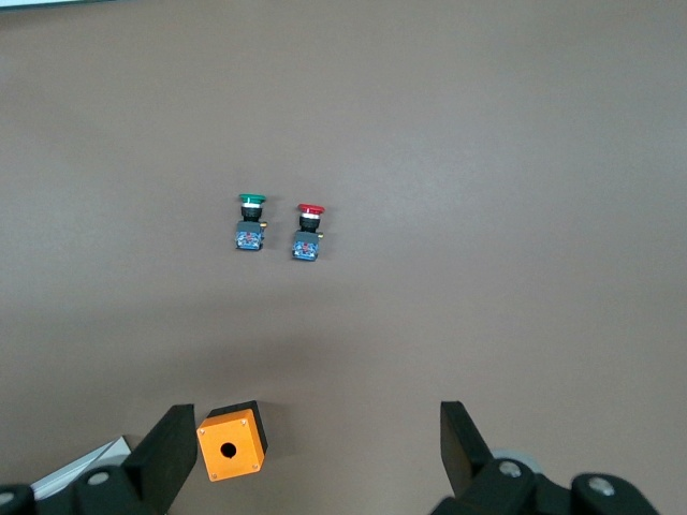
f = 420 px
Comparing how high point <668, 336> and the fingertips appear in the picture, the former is higher.
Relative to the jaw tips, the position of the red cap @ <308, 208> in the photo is higher.
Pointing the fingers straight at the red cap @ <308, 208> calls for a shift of 1 in left and 3 in up.
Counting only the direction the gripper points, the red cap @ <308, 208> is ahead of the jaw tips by 17 in.
